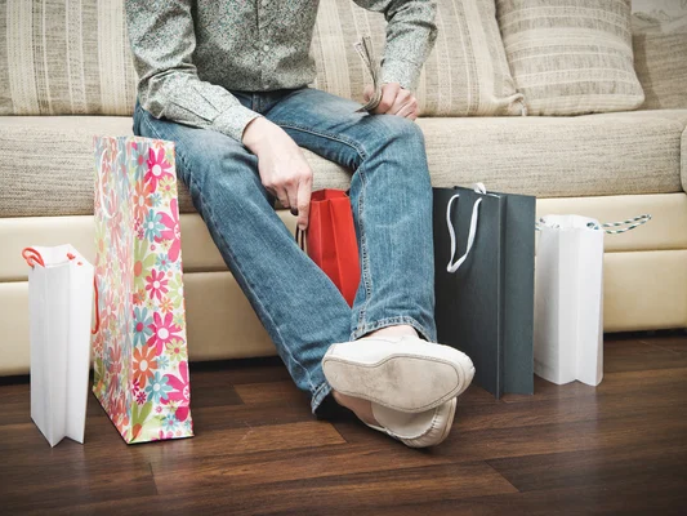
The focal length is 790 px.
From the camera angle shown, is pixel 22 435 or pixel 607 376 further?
pixel 607 376

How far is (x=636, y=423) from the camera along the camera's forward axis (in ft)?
3.81

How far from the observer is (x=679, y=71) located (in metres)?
2.27

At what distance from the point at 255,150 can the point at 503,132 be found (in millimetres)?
602

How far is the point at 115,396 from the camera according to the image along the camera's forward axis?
1.18 metres

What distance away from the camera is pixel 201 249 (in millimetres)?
1433

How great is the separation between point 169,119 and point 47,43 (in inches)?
27.9

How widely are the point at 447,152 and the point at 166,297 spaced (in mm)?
698

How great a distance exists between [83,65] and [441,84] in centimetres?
90

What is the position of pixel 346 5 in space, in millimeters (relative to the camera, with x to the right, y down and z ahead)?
(7, -662, 2069)

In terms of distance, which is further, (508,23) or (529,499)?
(508,23)

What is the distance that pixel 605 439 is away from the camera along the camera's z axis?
1102 mm

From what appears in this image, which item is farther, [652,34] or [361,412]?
[652,34]

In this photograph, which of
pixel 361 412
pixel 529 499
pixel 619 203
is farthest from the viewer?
pixel 619 203

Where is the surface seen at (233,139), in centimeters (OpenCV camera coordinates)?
(-17, -18, 123)

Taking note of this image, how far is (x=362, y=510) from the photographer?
88 cm

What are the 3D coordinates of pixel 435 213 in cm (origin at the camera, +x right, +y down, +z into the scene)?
(17, -8, 144)

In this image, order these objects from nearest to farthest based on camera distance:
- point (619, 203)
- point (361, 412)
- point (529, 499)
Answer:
point (529, 499), point (361, 412), point (619, 203)

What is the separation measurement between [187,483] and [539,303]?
2.39 ft

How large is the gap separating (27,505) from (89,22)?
4.28 feet

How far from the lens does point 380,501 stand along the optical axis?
2.96ft

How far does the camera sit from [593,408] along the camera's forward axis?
1.24 m

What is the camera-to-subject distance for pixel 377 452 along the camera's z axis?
1048mm
